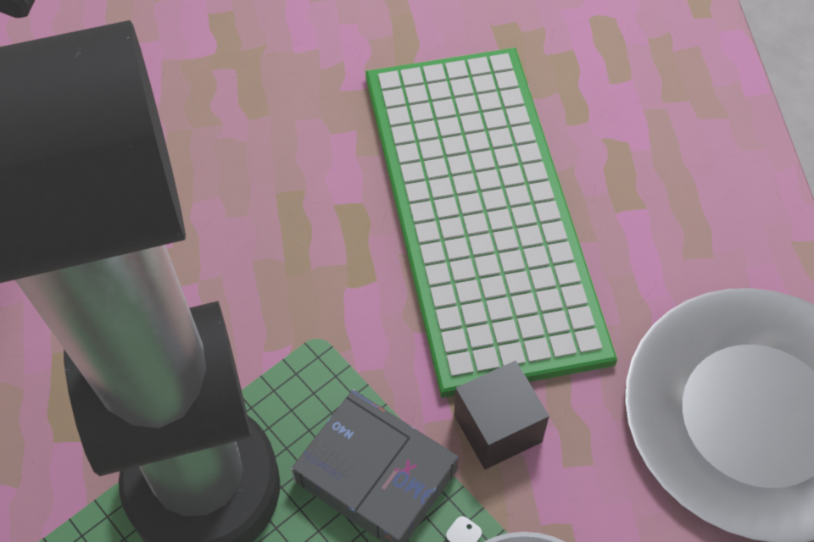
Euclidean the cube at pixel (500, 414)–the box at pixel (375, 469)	0.092 m
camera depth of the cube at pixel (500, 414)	0.785 m
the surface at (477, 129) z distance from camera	0.943 m
